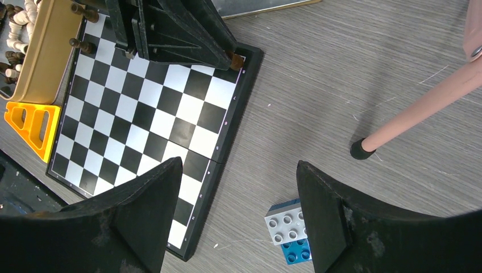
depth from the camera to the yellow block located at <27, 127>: 41.0 cm.
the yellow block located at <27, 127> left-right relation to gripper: Left.
